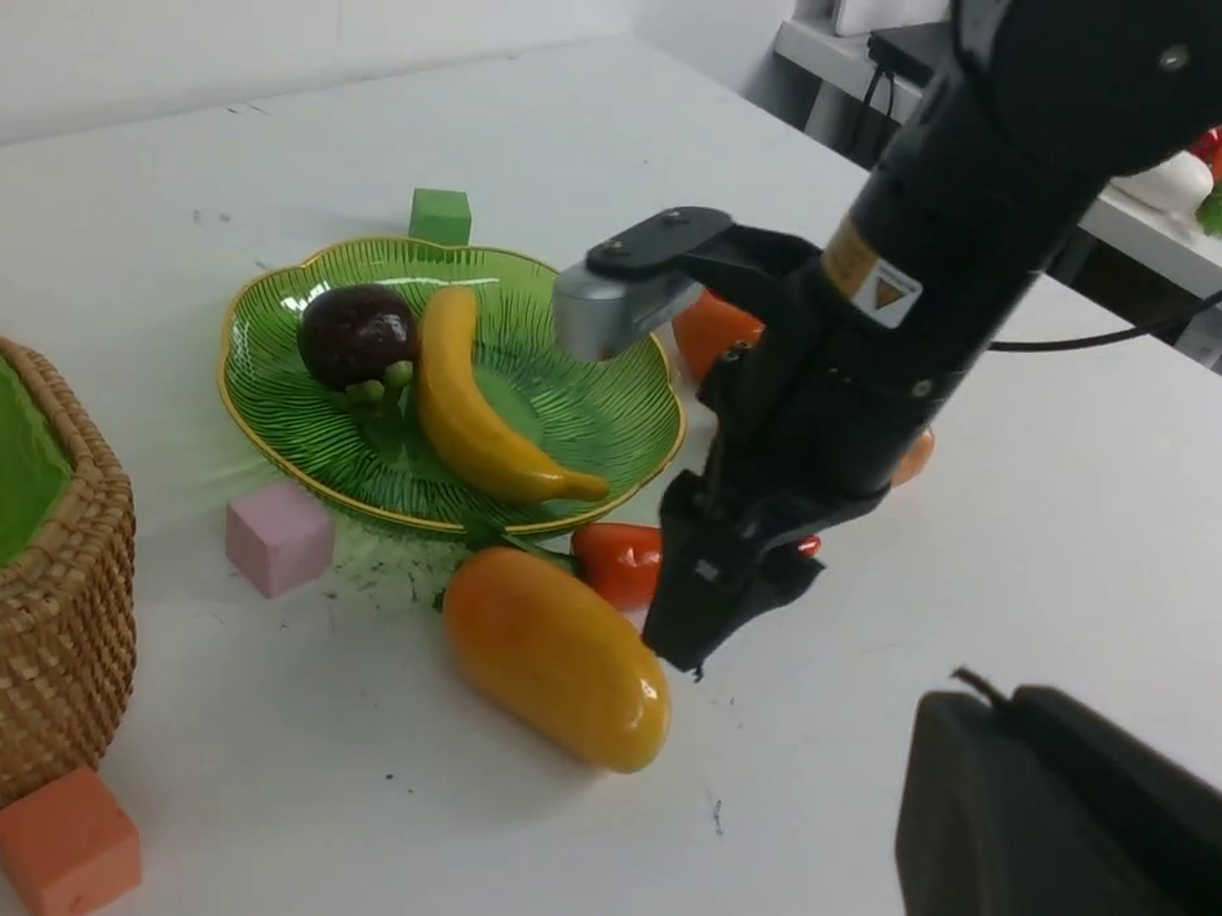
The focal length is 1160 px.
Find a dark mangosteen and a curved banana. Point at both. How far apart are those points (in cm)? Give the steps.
Dark mangosteen: at (355, 335), depth ≈ 58.7 cm
Curved banana: at (465, 401), depth ≈ 57.7 cm
Gap in the image plane ≈ 6.5 cm
Depth gap = 58.7 − 57.7 = 1.0 cm
Straight-line distance = √(gap in the image plane² + depth gap²) = √(6.5² + 1.0²) = 6.6 cm
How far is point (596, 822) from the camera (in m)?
0.48
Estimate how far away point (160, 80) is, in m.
0.82
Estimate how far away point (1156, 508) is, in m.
0.69
